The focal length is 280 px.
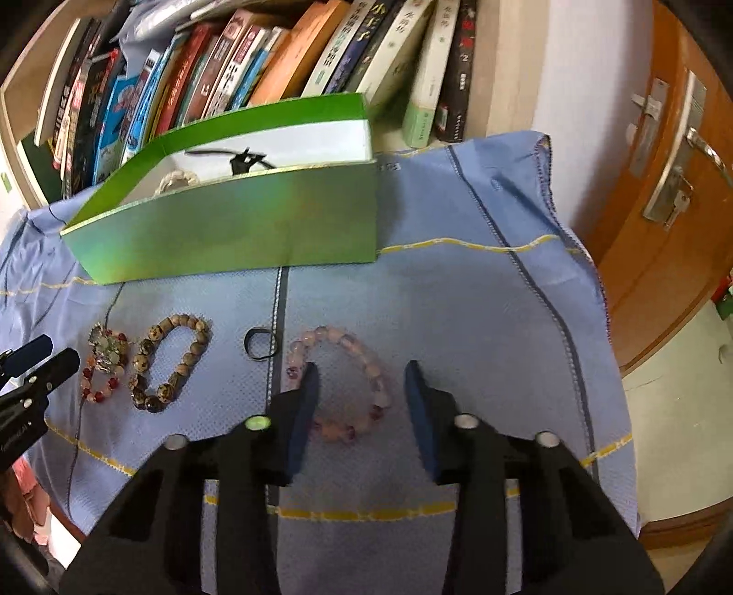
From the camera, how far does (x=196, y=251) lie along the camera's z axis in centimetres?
16.9

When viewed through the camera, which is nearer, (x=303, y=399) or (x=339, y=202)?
(x=303, y=399)

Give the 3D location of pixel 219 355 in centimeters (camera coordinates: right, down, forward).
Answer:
(-8.5, 3.4, 15.0)

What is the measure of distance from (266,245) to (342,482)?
14.2cm

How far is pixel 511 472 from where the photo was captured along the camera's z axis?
0.184 ft

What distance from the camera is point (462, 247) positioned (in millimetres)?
194

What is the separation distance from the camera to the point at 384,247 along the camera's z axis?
196 mm

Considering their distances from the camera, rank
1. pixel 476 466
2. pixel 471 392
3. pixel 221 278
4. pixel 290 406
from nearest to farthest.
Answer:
pixel 476 466, pixel 290 406, pixel 471 392, pixel 221 278

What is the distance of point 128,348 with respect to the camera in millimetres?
151

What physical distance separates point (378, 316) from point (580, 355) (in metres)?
0.128

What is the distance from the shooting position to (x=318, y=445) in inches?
4.66

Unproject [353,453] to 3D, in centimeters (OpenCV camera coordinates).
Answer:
(-0.4, 7.1, 11.5)

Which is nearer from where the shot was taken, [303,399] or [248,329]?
[303,399]

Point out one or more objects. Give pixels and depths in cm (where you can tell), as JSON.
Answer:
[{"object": "pink bead bracelet", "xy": [343, 384]}, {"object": "wooden door", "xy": [664, 183]}, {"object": "blue cloth", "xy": [481, 297], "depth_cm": 16.5}, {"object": "brown bead bracelet", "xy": [169, 361]}, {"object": "green box", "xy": [238, 229], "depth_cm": 15.7}]

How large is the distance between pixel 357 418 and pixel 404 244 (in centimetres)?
12.4

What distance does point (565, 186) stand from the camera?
324mm

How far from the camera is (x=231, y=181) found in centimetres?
13.1

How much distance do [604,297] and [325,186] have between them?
21.4 centimetres
